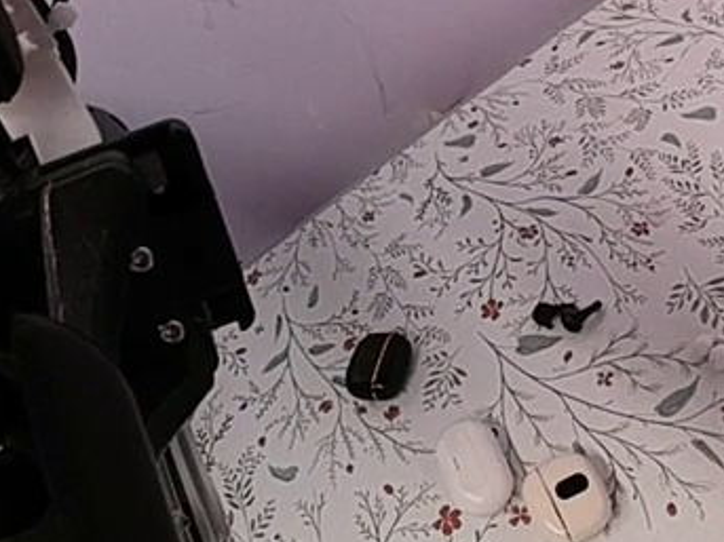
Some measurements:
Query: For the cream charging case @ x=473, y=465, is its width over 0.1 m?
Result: No
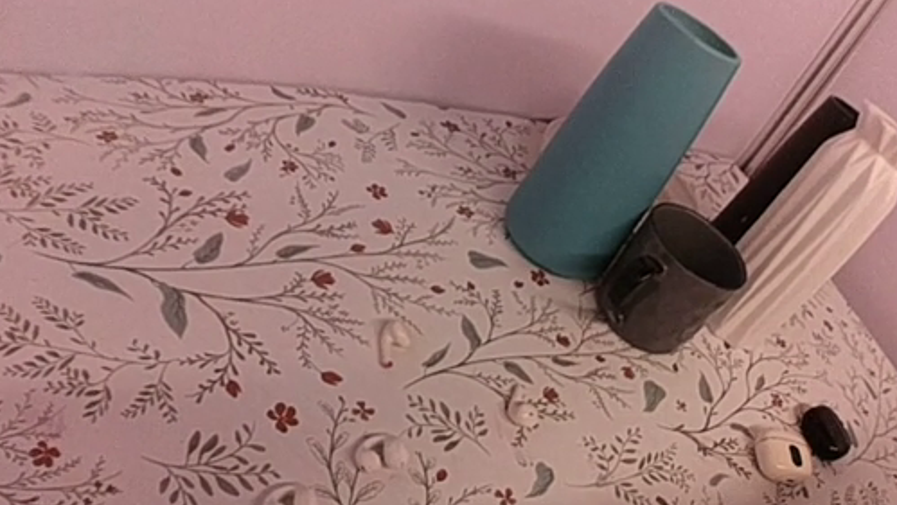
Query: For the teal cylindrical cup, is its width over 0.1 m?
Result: No
